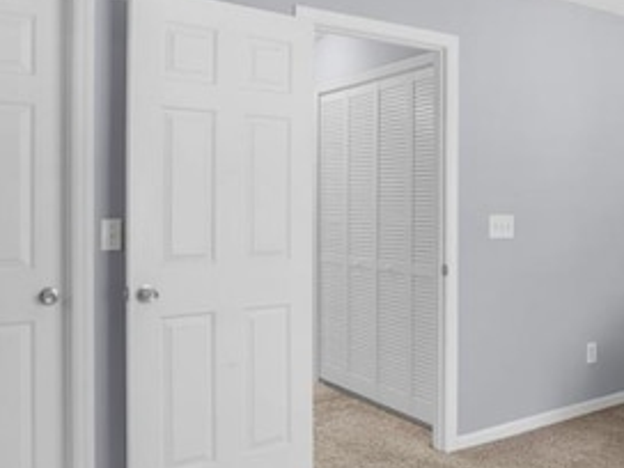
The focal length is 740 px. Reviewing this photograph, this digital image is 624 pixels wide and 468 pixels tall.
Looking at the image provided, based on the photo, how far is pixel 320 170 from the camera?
17.4ft

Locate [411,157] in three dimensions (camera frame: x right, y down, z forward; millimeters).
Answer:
(570, -437, 4159)

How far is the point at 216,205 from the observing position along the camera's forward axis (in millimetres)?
3078

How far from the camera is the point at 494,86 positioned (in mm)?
3808

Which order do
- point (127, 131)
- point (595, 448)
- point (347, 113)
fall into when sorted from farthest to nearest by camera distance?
1. point (347, 113)
2. point (595, 448)
3. point (127, 131)

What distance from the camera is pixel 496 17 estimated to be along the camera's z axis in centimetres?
380

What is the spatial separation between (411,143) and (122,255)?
5.87 ft

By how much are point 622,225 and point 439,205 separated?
4.64ft

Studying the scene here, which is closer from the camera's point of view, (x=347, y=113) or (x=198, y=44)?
(x=198, y=44)

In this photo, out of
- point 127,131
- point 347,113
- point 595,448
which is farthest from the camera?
point 347,113

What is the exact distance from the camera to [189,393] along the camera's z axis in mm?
3058

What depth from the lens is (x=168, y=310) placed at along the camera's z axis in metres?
3.01

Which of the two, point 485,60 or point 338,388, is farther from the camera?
point 338,388

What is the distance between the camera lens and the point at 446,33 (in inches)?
144

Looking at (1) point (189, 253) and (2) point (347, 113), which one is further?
(2) point (347, 113)

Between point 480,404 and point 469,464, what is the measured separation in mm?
385

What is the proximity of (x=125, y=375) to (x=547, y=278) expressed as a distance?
7.41 feet

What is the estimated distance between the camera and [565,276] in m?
4.10

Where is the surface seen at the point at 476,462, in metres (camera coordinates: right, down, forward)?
(0.80, 1.12, 3.56)

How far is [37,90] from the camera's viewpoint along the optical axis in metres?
2.92

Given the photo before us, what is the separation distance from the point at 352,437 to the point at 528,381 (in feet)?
3.32

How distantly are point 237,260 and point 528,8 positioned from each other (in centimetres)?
215

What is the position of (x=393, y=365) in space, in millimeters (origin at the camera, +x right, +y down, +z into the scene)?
(497, 788, 4440)
